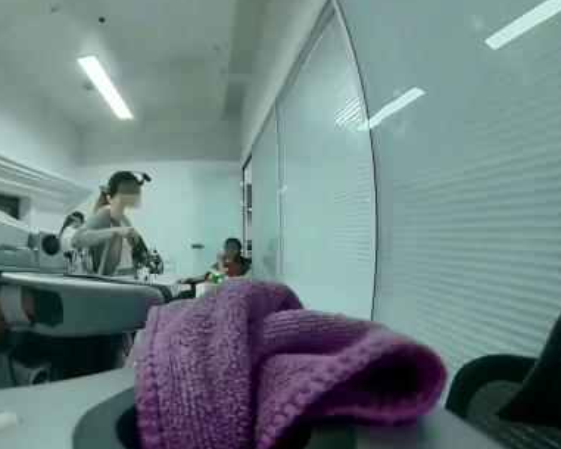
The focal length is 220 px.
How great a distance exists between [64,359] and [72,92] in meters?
3.672

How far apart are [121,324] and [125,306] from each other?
0.010 meters

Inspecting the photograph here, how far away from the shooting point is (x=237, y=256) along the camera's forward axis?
98.43 inches

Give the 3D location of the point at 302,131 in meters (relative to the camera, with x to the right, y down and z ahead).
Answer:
(0.149, -0.570, 1.352)

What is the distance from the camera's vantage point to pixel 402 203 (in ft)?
2.210

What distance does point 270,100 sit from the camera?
1.911 meters

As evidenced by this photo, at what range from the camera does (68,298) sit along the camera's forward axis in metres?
0.080

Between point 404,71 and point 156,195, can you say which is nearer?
point 404,71

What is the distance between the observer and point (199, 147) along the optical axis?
11.089ft

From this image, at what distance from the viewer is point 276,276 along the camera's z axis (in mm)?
1806

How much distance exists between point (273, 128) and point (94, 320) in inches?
81.60

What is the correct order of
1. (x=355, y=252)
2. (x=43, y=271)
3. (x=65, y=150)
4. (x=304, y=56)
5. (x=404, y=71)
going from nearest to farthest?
(x=43, y=271), (x=404, y=71), (x=355, y=252), (x=304, y=56), (x=65, y=150)

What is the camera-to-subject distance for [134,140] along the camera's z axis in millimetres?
3081

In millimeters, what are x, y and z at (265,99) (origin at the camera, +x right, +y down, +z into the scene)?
(-100, -1213, 2027)

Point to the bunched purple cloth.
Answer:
(264,368)

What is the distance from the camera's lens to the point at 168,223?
3205 millimetres

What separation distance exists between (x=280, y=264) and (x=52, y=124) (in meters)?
3.757

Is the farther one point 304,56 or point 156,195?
point 156,195
